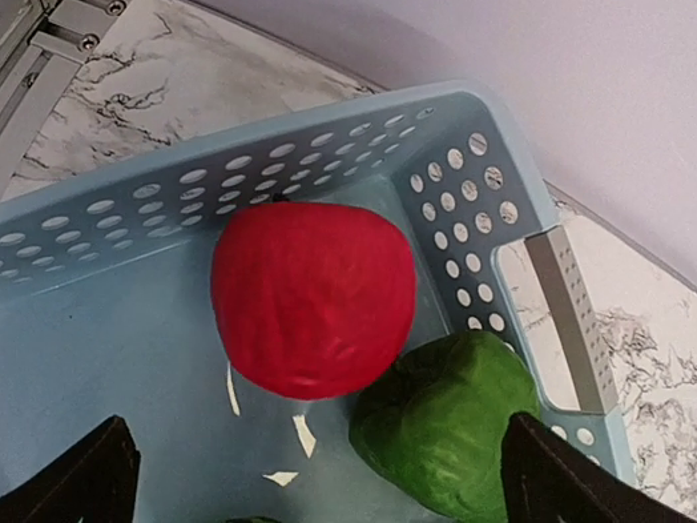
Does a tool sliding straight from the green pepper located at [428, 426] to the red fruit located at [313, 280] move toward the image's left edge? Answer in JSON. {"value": "yes"}
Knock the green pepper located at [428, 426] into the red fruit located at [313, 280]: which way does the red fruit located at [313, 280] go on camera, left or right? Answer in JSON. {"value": "left"}
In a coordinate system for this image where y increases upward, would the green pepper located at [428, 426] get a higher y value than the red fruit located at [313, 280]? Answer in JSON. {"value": "no"}
